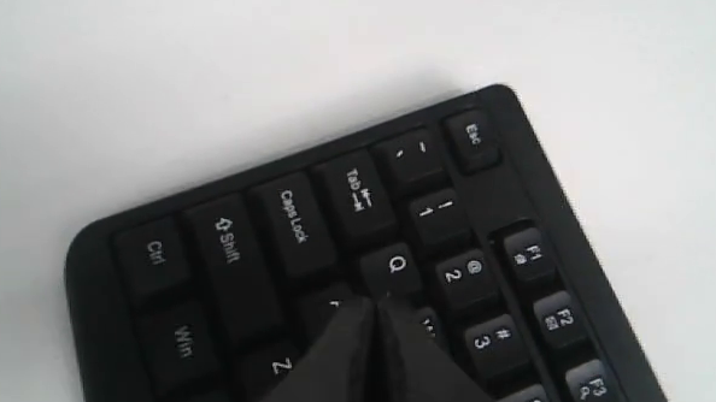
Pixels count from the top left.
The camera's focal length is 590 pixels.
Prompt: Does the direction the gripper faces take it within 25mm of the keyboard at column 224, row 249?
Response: no

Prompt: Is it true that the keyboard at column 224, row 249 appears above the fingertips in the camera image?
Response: yes

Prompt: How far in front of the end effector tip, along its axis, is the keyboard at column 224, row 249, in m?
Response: 0.046m

